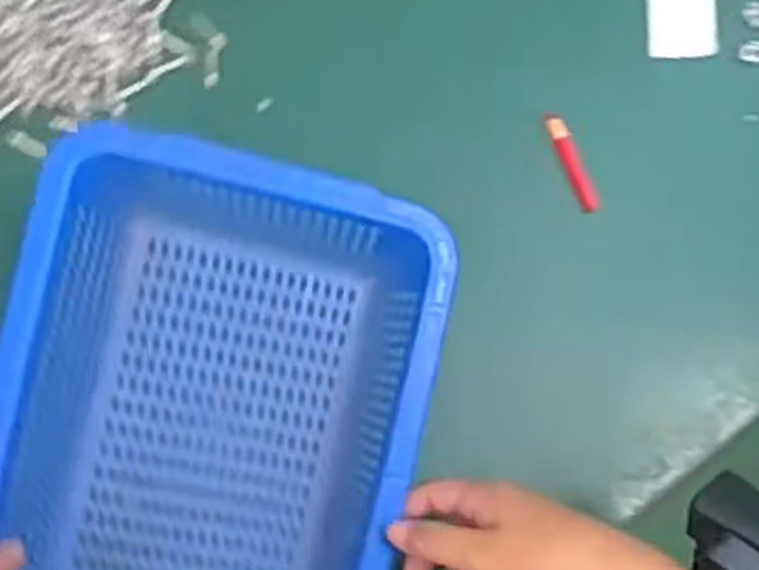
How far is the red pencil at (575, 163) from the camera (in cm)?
66.0
